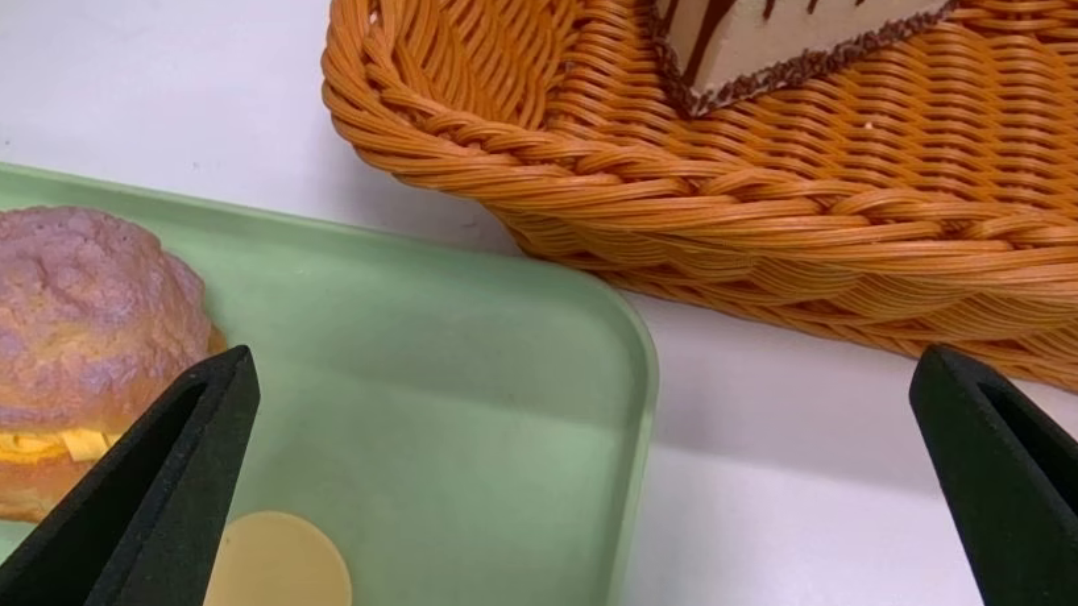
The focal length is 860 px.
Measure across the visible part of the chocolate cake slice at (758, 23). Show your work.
Actual size ≈ 9.0 cm
Edge pixels: (655, 23), (933, 23)
Size in the image = 933 - 655 = 278 px
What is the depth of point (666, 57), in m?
0.27
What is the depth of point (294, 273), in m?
0.26
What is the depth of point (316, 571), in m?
0.21
